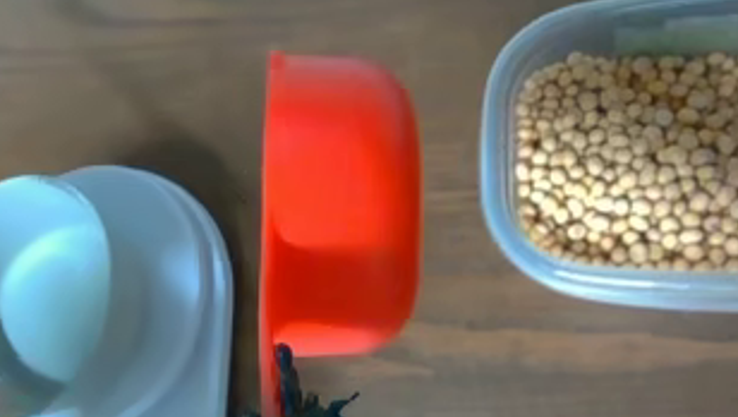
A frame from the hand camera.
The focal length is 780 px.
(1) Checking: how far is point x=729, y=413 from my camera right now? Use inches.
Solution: about 12.8 inches
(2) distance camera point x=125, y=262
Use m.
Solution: about 0.348 meters
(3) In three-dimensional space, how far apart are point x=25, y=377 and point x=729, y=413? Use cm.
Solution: about 31.8 centimeters
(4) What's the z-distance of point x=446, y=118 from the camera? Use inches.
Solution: about 15.7 inches
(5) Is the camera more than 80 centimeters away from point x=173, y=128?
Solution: no
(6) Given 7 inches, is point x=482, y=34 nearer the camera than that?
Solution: no
